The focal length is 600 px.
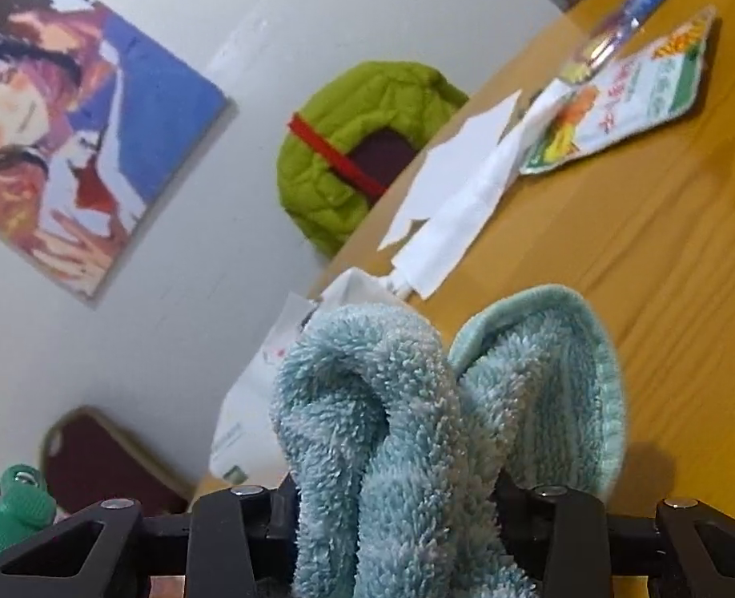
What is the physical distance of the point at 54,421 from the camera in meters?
1.998

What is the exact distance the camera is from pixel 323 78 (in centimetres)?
190.8

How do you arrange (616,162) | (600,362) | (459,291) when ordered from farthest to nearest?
1. (459,291)
2. (616,162)
3. (600,362)

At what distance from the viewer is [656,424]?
0.206m

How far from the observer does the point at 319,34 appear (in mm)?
1874

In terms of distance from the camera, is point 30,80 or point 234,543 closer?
point 234,543

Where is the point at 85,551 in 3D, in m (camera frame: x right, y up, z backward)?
(-0.043, -0.037, -0.076)

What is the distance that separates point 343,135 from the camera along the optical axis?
1745mm

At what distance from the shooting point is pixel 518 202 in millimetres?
457

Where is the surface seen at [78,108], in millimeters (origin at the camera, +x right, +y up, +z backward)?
(-984, 653, -1779)

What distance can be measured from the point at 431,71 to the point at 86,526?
185.2cm

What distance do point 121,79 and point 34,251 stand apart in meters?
0.656

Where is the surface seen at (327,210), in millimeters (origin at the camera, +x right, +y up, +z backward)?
(-121, 269, -1794)

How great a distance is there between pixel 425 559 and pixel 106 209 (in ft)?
6.661

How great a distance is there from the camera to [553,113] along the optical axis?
0.466 metres

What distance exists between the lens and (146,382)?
2.034 meters

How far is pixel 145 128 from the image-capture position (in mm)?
1840

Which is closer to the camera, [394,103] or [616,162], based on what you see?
[616,162]

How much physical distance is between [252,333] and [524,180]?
1696 millimetres

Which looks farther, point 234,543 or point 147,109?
point 147,109

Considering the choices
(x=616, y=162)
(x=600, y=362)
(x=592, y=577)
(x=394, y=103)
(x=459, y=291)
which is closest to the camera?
(x=592, y=577)

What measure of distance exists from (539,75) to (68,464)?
6.652ft

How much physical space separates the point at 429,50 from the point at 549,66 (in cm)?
148.1
